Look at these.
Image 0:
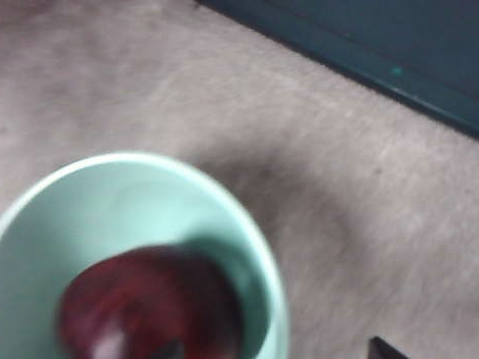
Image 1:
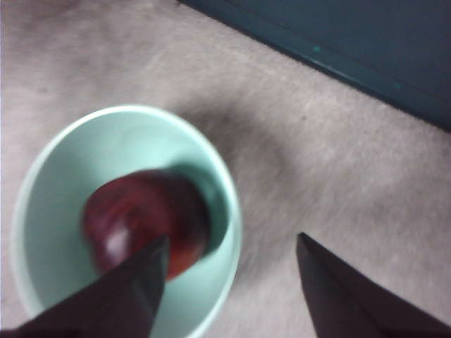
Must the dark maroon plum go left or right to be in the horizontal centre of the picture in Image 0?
Right.
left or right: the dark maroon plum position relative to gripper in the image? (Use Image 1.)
Left.
